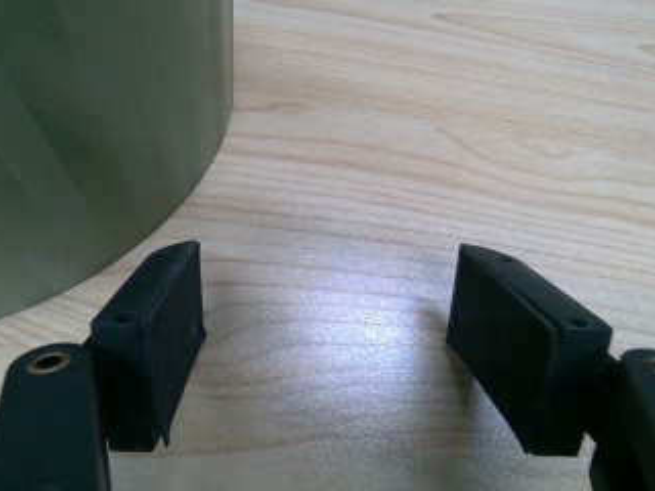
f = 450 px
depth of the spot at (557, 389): 6.9 cm
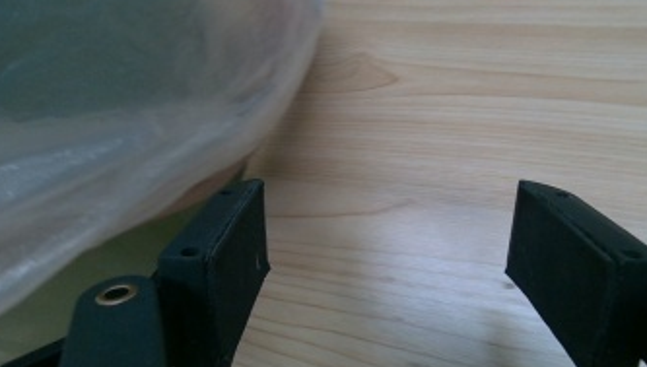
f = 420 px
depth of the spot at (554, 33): 17.9 cm
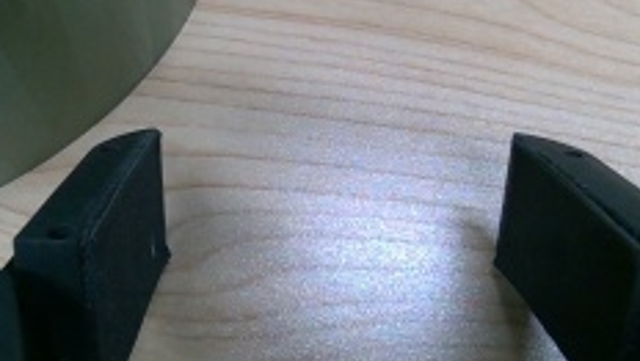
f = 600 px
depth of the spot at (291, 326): 10.4 cm
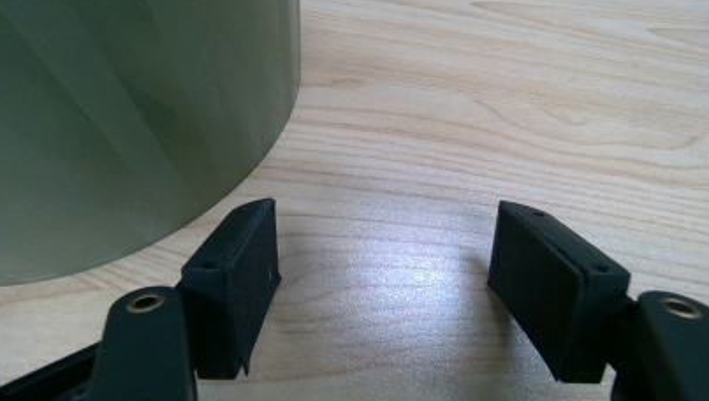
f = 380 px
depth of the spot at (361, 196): 12.2 cm
